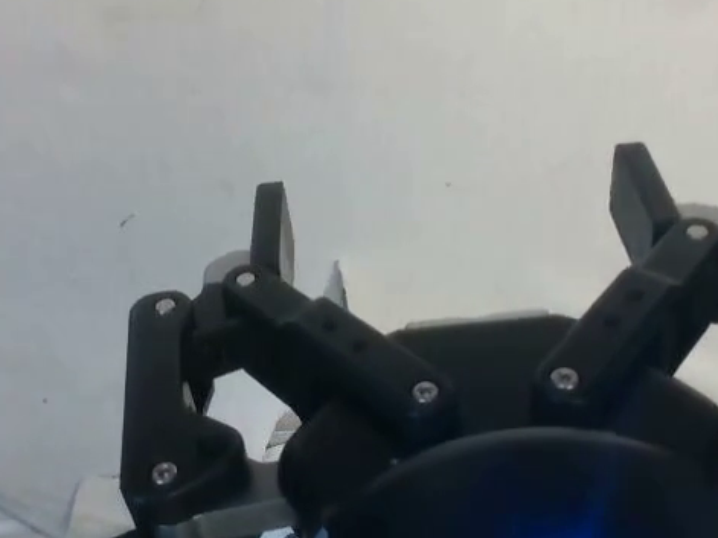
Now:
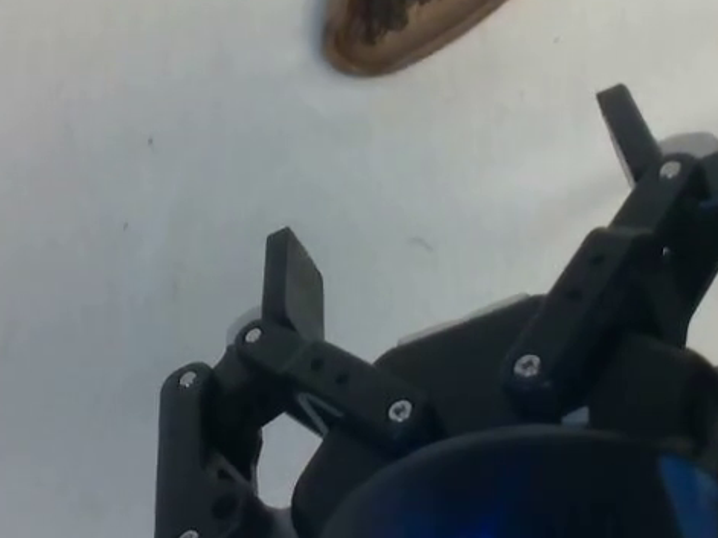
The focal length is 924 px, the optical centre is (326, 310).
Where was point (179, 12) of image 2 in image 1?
out of view
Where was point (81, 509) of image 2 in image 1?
[217, 183]
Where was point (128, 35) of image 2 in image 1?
out of view
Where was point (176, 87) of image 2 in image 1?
out of view
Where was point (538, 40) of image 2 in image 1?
out of view
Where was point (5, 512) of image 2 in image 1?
[149, 171]
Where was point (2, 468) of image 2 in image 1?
[160, 124]
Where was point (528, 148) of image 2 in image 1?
out of view
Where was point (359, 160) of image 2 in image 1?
out of view
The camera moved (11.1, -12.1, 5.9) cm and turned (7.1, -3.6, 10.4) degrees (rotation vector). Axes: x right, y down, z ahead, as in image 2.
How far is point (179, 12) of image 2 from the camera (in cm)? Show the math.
Match in image 1: out of view, so can't triangulate
Estimated depth: about 40.6 cm
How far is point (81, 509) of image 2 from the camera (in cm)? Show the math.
Match in image 1: (217, 183)
Lens distortion: small
With the camera's turn undone = (217, 183) rotated by (-7.1, 3.6, -10.4) degrees = (265, 314)
Shift in y = 314 - 509 = -195 px
Pixels from centre = 314 - 310 = 4 px
Depth = (focal length * move down - pixels from centre * move ahead) / shift = (924 * (-12.1) - 4 * 5.9) / (-195) = (-11180.4 - 23.6) / (-195) = -11204 / (-195) = 57.5 cm
